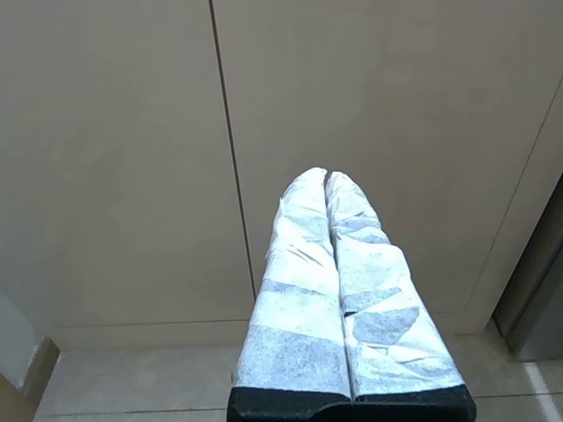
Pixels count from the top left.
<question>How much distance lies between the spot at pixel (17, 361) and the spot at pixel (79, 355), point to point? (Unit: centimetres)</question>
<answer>approx. 16.3cm</answer>
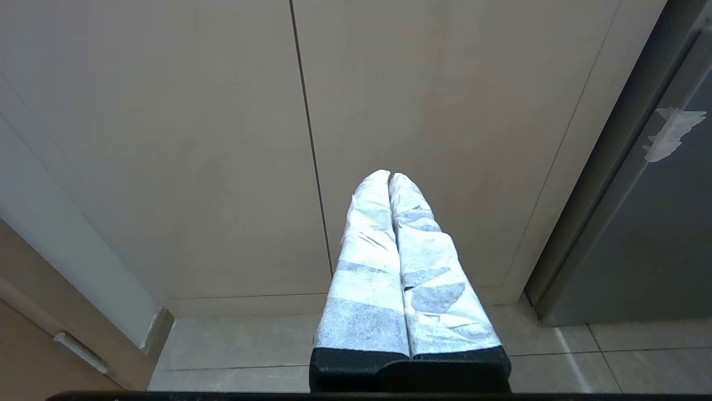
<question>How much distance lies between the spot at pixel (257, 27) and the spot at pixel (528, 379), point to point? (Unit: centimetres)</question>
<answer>approx. 104.8cm</answer>
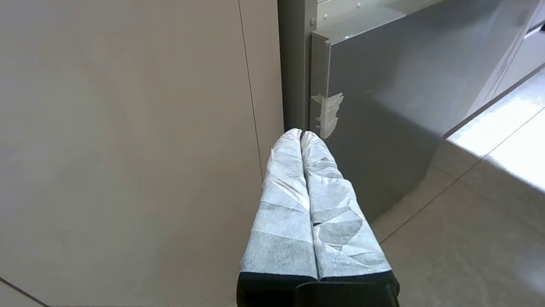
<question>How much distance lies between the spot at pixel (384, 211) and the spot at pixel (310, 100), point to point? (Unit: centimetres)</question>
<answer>approx. 79.5cm</answer>
